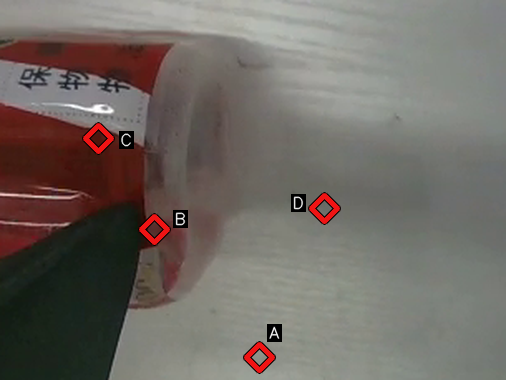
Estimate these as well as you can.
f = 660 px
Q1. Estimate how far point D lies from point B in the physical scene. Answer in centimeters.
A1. My estimate is 6.5 cm.

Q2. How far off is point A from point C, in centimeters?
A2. That's roughly 10.2 cm.

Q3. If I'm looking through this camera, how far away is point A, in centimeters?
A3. About 21.6 cm.

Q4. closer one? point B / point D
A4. Point B is closer to the camera.

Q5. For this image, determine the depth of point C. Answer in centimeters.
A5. That's 14.5 cm.

